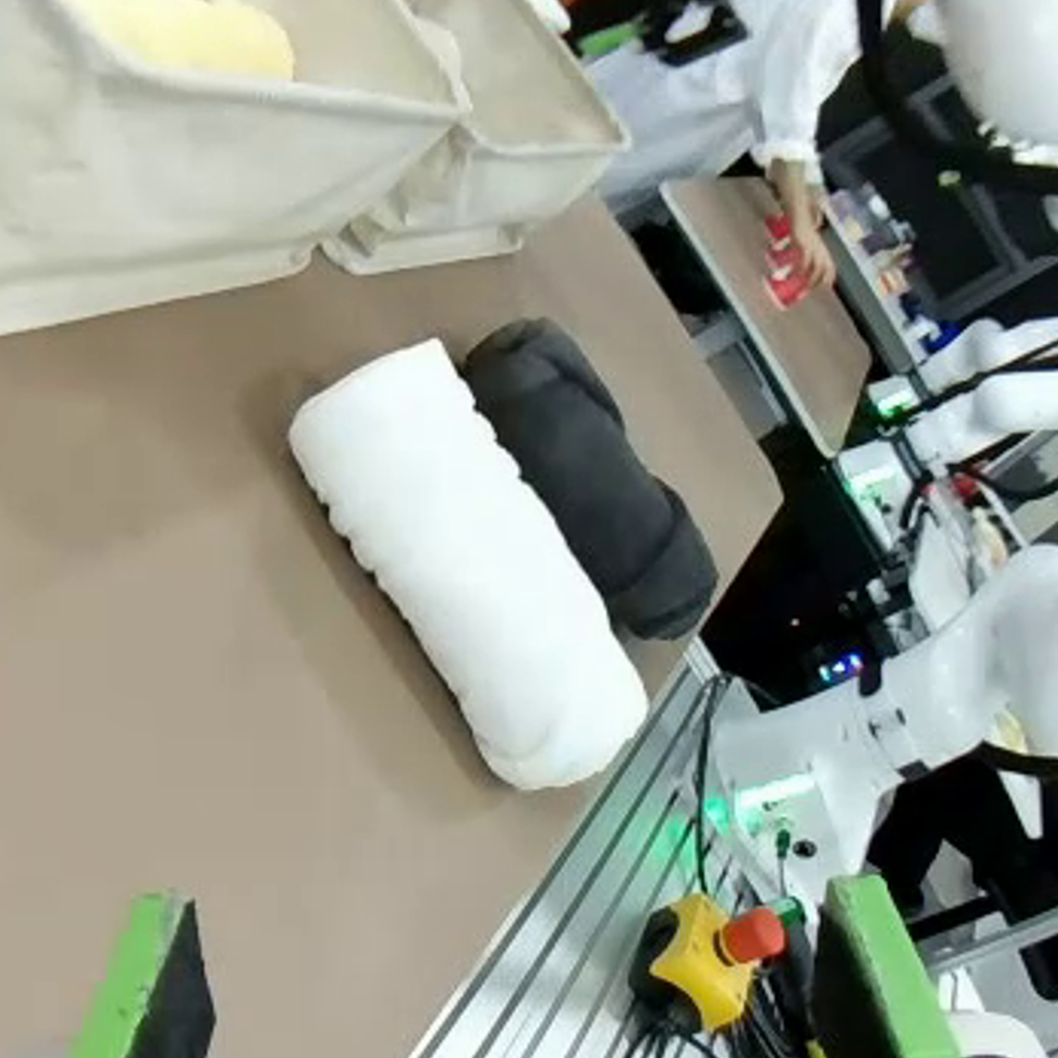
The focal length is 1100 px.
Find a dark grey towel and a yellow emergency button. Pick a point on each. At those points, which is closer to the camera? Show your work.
Dark grey towel: pixel (589, 471), depth ~ 63.3 cm
Yellow emergency button: pixel (696, 952), depth ~ 77.6 cm
Depths: 63.3 < 77.6
Closer to the camera: dark grey towel
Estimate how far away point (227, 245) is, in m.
0.463
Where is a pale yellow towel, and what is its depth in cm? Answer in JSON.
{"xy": [163, 16], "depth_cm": 44.7}
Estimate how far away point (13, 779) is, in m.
0.324
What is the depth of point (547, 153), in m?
0.639
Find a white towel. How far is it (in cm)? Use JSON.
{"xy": [464, 574], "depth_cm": 48.3}
